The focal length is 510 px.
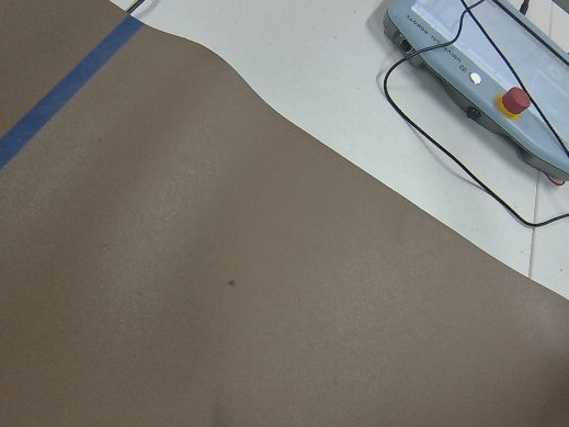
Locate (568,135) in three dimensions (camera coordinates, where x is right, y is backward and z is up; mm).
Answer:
(341, -613, 94)

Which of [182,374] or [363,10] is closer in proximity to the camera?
[182,374]

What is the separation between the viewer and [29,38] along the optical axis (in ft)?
0.867

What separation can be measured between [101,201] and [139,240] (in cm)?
2.6

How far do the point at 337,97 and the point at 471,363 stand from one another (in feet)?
0.992

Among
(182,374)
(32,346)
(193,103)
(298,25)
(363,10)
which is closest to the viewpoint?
(32,346)

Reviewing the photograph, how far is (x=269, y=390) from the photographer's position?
0.235 metres

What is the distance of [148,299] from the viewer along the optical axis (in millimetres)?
230

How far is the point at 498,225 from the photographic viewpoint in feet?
1.739

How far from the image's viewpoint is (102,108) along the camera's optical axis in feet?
0.868

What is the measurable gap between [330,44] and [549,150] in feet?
0.905

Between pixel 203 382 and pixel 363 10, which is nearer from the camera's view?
pixel 203 382

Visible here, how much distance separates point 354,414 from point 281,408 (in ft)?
0.130

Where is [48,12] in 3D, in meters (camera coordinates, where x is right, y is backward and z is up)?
(-0.127, -0.277, 0.108)

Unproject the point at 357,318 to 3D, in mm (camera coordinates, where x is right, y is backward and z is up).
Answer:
(40, -274, -57)

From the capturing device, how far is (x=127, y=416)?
0.669ft

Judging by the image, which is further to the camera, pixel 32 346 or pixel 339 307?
pixel 339 307

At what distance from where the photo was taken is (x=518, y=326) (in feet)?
1.059

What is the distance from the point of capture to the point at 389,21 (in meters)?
0.586

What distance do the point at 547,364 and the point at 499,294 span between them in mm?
52

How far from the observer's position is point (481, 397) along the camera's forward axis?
0.285 m

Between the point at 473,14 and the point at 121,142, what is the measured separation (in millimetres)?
538

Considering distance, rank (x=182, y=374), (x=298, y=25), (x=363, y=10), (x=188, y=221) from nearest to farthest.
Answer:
(x=182, y=374)
(x=188, y=221)
(x=298, y=25)
(x=363, y=10)
